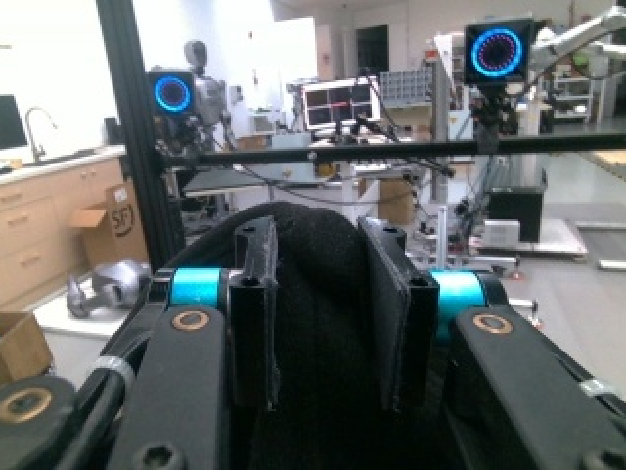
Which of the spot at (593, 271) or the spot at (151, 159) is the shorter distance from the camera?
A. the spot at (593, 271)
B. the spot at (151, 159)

B.

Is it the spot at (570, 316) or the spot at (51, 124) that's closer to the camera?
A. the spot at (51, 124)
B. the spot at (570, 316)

B.

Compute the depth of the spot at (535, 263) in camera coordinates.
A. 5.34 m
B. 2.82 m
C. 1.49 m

B.

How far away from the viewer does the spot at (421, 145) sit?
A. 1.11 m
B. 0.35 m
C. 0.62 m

A.

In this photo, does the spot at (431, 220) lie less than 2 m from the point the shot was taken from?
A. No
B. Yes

A.

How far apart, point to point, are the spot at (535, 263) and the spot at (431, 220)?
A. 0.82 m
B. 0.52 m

A.

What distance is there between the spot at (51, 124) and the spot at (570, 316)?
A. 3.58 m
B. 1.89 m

A.

